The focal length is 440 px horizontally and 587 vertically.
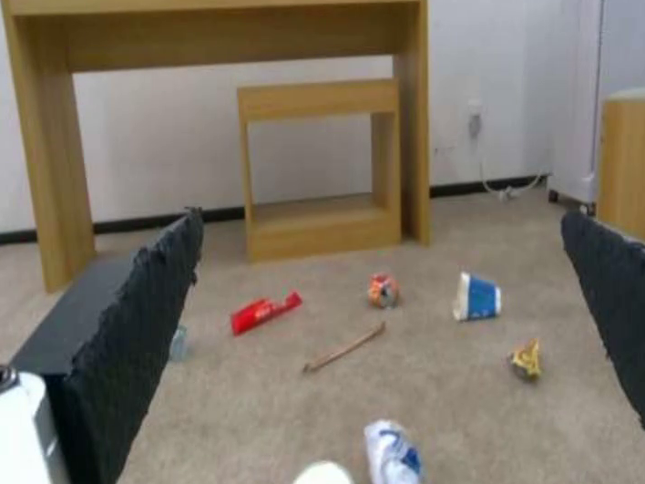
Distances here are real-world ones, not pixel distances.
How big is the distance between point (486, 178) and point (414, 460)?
6.172 ft

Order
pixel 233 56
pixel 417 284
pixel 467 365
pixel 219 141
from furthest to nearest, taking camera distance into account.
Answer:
1. pixel 219 141
2. pixel 233 56
3. pixel 417 284
4. pixel 467 365

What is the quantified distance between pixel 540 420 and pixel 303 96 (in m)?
1.101

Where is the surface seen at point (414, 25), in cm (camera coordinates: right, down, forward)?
(33.9, -59.2, 156.0)

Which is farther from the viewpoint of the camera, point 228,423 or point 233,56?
point 233,56

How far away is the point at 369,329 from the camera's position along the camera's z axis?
1.127 metres

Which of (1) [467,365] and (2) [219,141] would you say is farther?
(2) [219,141]

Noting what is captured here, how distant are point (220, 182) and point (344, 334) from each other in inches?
49.02

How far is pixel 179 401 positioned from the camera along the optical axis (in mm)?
932

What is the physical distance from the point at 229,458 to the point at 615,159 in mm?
1494

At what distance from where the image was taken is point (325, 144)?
2.191 m

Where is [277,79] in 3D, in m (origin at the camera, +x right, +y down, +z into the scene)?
(-0.217, -0.596, 2.140)

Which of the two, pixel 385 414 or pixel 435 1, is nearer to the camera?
pixel 385 414

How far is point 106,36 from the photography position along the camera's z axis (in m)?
1.680

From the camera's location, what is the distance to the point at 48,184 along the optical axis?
4.997 feet

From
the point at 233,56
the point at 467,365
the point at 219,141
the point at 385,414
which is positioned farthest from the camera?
the point at 219,141

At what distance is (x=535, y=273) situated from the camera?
1352 millimetres

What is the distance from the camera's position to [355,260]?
1565 mm

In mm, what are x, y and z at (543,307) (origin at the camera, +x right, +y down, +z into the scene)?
(606, 135, 1159)

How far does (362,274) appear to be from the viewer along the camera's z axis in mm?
1444

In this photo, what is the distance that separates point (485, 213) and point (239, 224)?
1157mm

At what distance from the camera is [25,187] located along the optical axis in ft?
6.714

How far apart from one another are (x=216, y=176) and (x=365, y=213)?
82.7 cm
